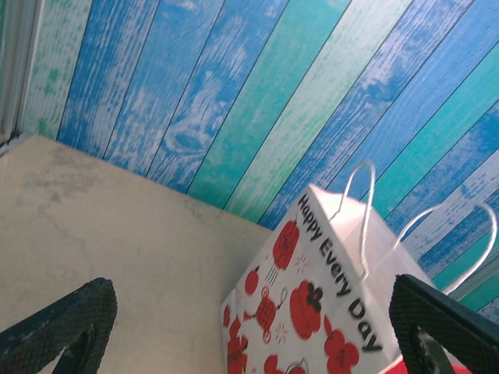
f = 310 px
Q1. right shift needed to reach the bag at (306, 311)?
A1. Yes

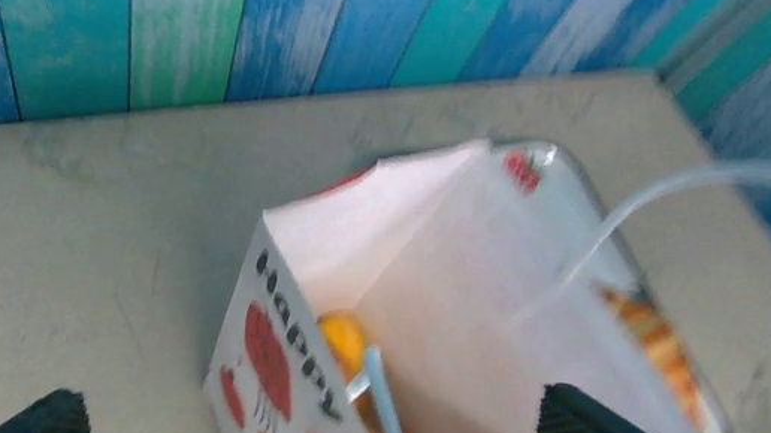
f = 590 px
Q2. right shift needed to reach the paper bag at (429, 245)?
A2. Yes

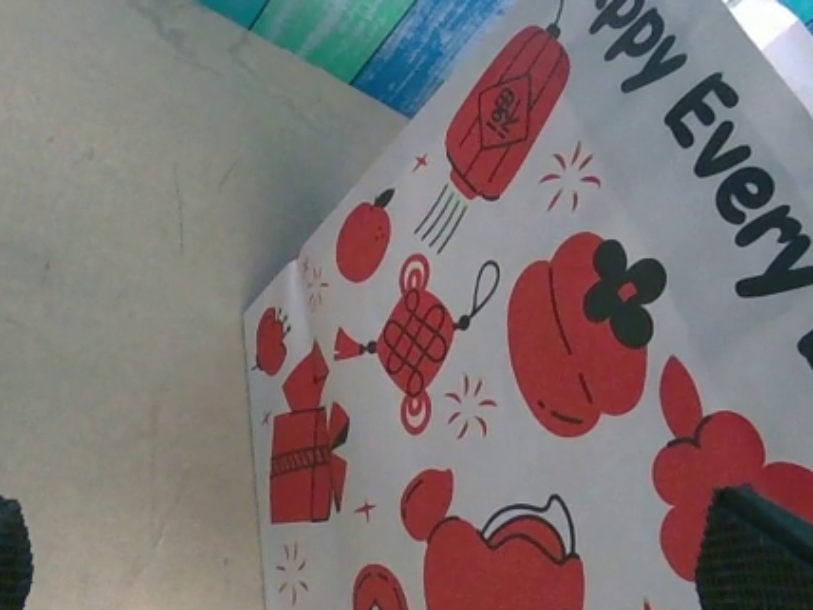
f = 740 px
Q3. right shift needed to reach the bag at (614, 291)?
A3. Yes

